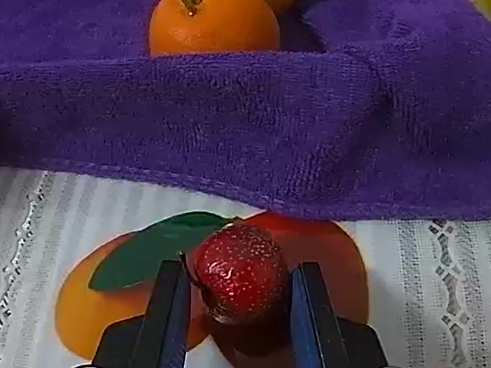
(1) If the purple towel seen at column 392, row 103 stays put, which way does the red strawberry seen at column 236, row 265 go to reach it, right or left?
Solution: right
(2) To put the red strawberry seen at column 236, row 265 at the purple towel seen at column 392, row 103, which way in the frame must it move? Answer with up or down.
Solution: up
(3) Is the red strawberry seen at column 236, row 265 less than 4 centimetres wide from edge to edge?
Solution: yes
